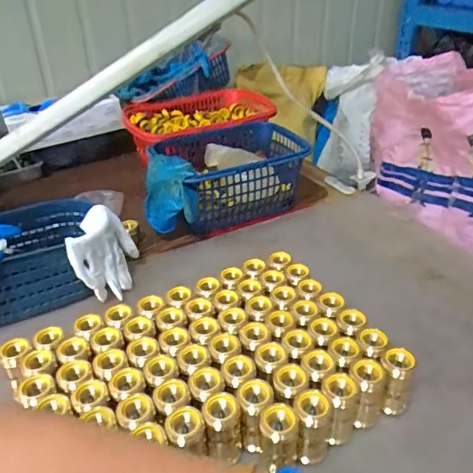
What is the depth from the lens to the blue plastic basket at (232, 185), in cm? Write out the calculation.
Edges: (148, 154), (311, 150)
Real size across the line of sight ≈ 28.5 cm
Apparent size = √((311 − 148)² + (154 − 150)²) = 163 px
Focal length ≈ 450 px
Depth = focal length × real size / apparent size = 450 × 28.5 / 163 = 78.7 cm
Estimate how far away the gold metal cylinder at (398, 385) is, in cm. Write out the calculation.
Edges: (398, 347), (398, 415)
Real size across the line of sight ≈ 6.5 cm
Apparent size = 415 − 347 = 68 px
Depth = focal length × real size / apparent size = 450 × 6.5 / 68 = 43.0 cm
